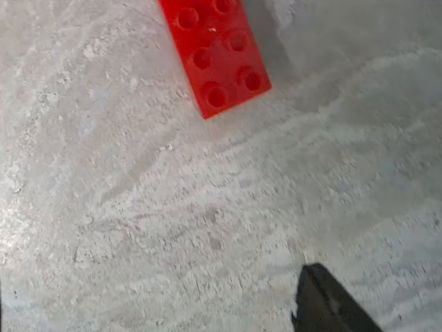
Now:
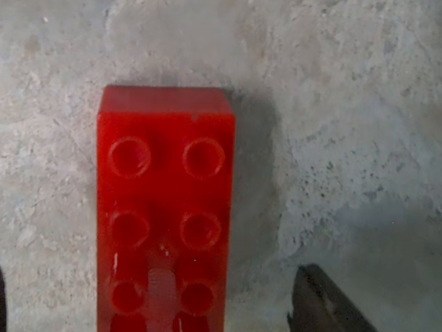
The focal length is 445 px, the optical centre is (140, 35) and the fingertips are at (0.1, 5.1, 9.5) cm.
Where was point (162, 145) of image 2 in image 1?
out of view
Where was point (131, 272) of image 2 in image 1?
[199, 43]
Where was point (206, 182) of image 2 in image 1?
out of view
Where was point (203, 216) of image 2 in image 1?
out of view
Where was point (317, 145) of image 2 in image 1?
out of view
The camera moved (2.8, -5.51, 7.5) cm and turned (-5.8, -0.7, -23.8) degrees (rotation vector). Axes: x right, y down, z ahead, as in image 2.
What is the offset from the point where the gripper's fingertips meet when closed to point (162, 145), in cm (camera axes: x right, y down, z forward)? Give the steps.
In image 1: out of view, so can't triangulate
Estimated depth ~ 10.2 cm
Right of the camera = (x - centre x) * depth / focal length = (162 - 140) * 10.2 / 445 = 0.5 cm
Down from the camera = (y - centre y) * depth / focal length = (145 - 35) * 10.2 / 445 = 2.5 cm
Offset = (right, down, depth) - fingertips = (0.5, 2.5, 10.2) - (0.1, 5.1, 9.5) = (0.4, -2.6, 0.7) cm
If I closed now, would that point be between the fingertips? no
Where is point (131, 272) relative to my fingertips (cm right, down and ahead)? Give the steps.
In image 1: (199, 43)
Lens distortion: small
Corrected for the turn = (199, 43) rotated by (5.8, 0.7, 23.8) degrees = (205, 23)
Disparity in y = 23 - 272 = -249 px
Pixels from centre = 23 - 35 = -12 px
Depth = (focal length * move down - pixels from centre * move ahead) / disparity = (445 * (-5.51) - (-12) * 7.5) / (-249) = (-2451.95 - (-90)) / (-249) = -2361.95 / (-249) = 9.5 cm
Right of the camera ~ -0.2 cm
Down from the camera ~ 4.7 cm
Offset = (right, down, depth) - fingertips = (-0.2, 4.7, 9.5) - (0.1, 5.1, 9.5) = (-0.3, -0.4, 0.0) cm
If I closed now, would that point be between the fingertips? yes
